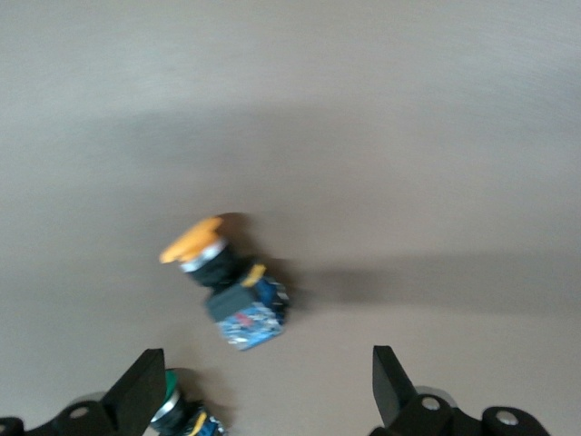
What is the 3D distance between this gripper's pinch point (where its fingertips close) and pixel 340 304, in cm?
6.8

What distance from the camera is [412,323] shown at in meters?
0.211

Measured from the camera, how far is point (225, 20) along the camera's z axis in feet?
0.573

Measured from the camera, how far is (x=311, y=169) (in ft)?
0.632

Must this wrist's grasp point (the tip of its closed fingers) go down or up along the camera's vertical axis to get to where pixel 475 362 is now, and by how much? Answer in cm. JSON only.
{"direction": "down", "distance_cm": 2.3}

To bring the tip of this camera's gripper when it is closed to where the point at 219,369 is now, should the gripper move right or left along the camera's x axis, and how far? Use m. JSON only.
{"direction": "left", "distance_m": 0.044}

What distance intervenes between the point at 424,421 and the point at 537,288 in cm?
13.5

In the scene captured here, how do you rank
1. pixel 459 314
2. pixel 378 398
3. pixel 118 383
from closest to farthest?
1. pixel 118 383
2. pixel 378 398
3. pixel 459 314

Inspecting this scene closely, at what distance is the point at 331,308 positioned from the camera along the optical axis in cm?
22.0

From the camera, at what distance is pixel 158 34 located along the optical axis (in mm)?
184

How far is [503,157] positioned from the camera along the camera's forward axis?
171 millimetres

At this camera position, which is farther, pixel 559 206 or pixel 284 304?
pixel 284 304

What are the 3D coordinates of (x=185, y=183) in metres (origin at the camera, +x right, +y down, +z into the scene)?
(-0.065, -0.023, 0.211)

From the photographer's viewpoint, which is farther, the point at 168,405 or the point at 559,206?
the point at 168,405

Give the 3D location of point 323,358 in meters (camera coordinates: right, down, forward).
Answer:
(0.020, 0.091, 0.234)

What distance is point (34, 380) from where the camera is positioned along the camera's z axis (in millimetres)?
304

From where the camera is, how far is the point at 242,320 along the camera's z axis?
20.4cm

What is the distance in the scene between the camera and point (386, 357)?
0.137m

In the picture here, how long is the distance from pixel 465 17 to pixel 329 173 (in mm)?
93

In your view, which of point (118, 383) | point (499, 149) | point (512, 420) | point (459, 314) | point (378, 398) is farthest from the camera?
point (459, 314)

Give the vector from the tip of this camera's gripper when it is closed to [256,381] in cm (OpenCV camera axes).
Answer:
(-1.6, 5.4, 8.9)

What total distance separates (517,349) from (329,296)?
113 mm

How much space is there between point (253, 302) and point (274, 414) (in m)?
0.116

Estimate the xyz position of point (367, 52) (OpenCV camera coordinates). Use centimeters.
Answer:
(3.5, -8.1, 16.7)

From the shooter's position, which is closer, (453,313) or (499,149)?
(499,149)

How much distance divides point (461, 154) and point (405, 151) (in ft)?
0.089

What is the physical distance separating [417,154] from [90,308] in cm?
25.1
